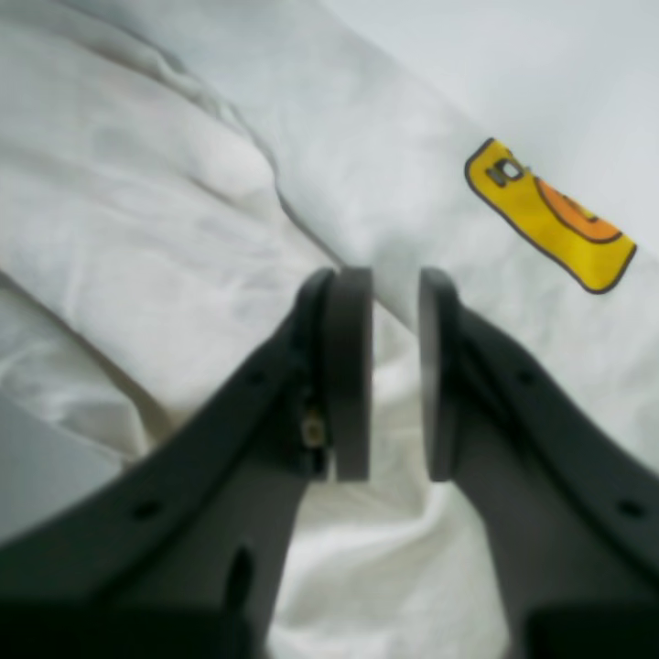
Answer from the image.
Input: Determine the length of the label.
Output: around 3.1 inches
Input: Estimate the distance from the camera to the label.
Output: around 8.4 inches
